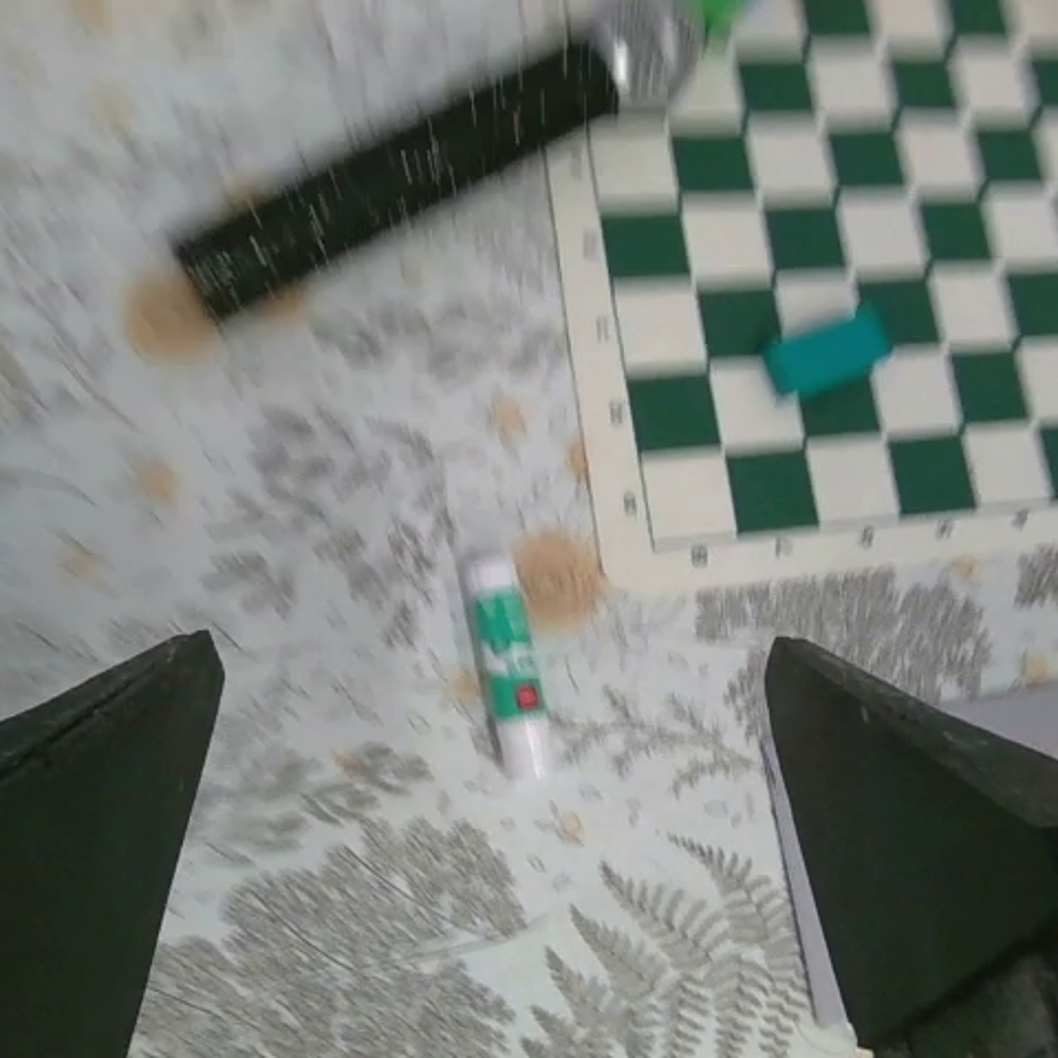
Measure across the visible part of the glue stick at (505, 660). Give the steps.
True size ≈ 8.4 cm
Edge pixels: (485, 557), (529, 777)
Apparent size = √((529 − 485)² + (777 − 557)²) = 224 px
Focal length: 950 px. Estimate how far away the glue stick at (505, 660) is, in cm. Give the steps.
Distance = focal length × true size / apparent size = 950 × 8.4 / 224 = 35.6 cm
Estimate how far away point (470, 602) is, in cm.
37.0
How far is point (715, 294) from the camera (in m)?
0.408
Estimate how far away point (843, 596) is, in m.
0.394
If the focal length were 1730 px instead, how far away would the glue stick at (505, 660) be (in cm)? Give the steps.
Distance = focal length × true size / apparent size = 1730 × 8.4 / 224 = 64.9 cm
